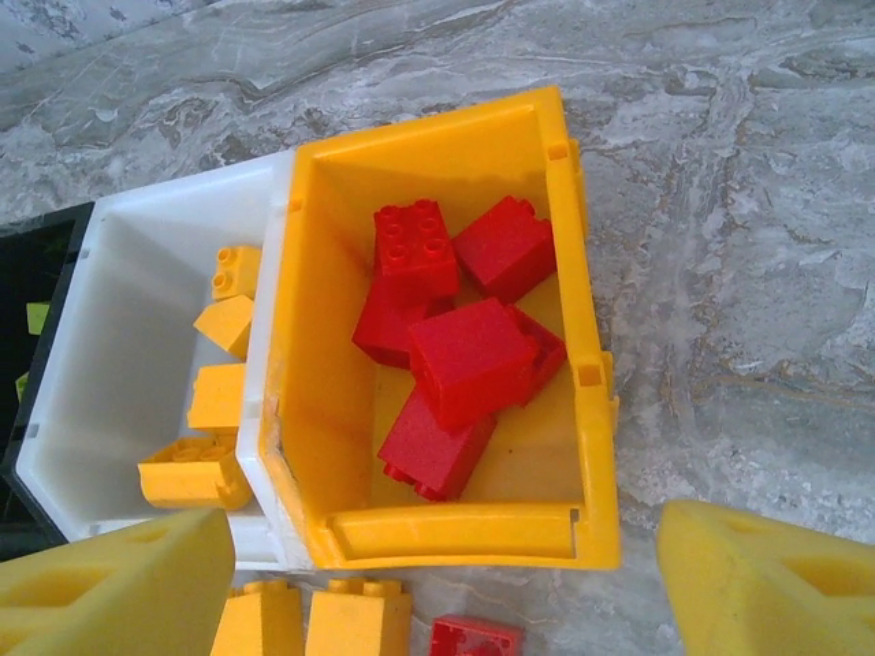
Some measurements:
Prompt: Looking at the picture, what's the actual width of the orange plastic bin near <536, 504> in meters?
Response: Maybe 0.120 m.

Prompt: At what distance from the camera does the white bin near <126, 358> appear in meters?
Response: Depth: 0.272 m.

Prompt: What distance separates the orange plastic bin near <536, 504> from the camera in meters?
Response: Roughly 0.189 m from the viewpoint.

